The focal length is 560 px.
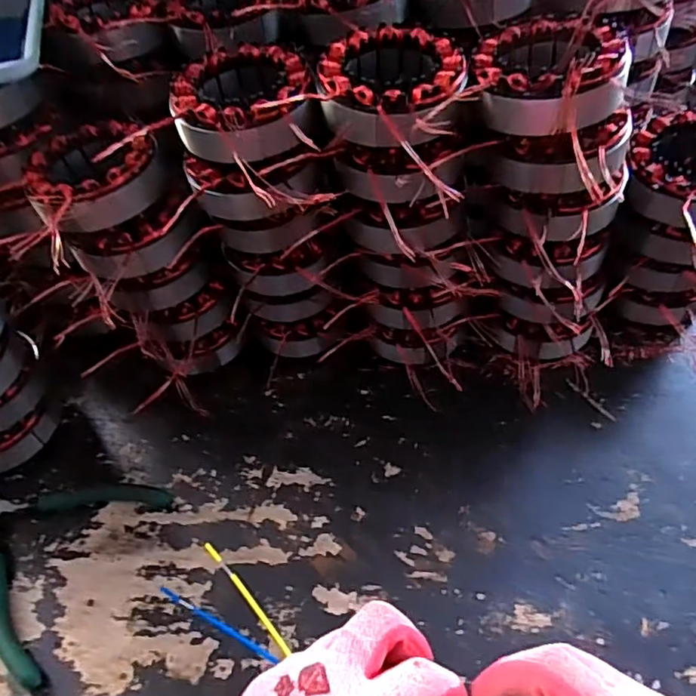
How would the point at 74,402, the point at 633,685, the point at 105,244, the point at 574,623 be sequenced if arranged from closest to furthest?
the point at 633,685
the point at 574,623
the point at 105,244
the point at 74,402

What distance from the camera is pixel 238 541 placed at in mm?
384

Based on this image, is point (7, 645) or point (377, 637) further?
point (7, 645)

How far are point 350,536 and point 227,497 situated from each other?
9.5 cm

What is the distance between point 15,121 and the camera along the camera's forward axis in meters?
0.380

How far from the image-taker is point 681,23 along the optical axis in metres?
0.511

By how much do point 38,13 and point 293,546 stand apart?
1.322ft

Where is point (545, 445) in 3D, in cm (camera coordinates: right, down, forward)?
(14.6, 7.2, 41.4)

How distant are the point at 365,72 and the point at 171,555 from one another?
0.343 m

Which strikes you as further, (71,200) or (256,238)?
(256,238)

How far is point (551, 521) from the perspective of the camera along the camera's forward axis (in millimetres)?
378

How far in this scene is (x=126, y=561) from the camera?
0.384 meters

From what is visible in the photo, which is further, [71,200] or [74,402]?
[74,402]

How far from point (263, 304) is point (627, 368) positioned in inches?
11.58

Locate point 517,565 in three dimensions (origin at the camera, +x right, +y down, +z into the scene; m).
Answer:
(0.109, 0.140, 0.362)

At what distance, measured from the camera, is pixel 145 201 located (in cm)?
36.4

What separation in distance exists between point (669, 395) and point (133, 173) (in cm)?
41.4

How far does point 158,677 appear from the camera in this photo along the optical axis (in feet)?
1.098

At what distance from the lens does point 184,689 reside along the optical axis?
1.085 ft

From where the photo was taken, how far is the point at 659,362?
0.447 metres

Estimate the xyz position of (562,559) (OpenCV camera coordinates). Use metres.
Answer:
(0.139, 0.137, 0.362)

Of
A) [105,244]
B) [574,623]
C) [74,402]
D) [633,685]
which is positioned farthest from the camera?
[74,402]

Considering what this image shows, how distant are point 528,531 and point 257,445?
0.205 meters
